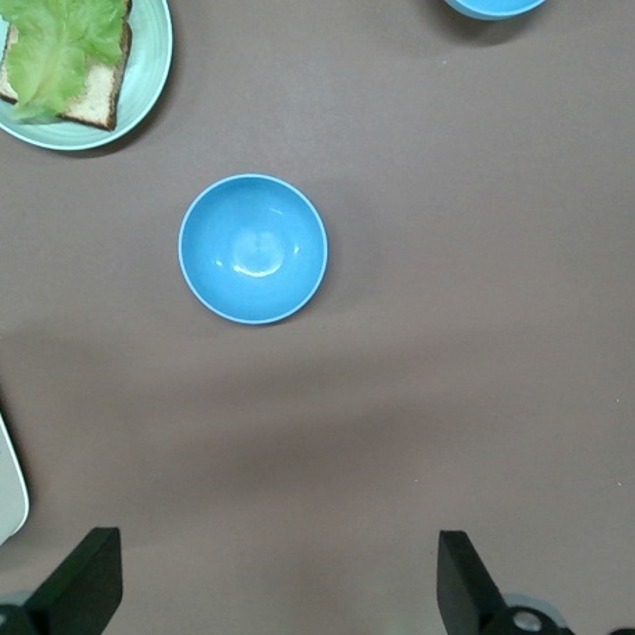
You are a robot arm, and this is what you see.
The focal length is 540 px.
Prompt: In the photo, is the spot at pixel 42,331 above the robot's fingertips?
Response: Yes.

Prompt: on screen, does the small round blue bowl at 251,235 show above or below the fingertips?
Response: In the photo, the small round blue bowl at 251,235 is above the fingertips.

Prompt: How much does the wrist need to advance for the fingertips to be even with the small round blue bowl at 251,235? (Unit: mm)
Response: Looks like 370mm.

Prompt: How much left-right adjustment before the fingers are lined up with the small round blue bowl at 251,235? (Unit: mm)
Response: Maybe 53mm to the left.

